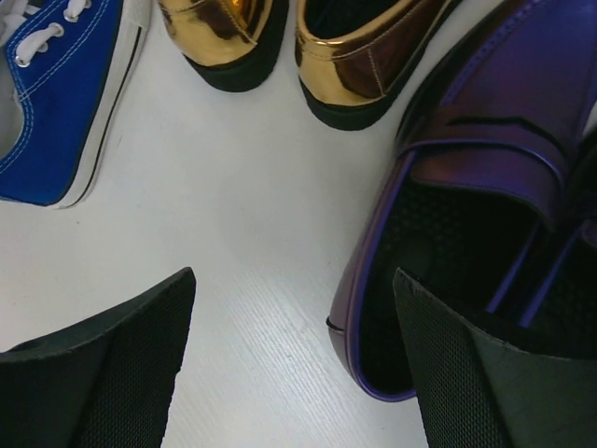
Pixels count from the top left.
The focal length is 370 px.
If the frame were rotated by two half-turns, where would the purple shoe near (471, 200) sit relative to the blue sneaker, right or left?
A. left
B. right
B
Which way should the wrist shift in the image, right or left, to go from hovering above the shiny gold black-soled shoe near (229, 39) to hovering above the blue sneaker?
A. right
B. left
B
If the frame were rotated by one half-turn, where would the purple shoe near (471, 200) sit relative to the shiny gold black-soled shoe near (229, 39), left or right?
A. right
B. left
B
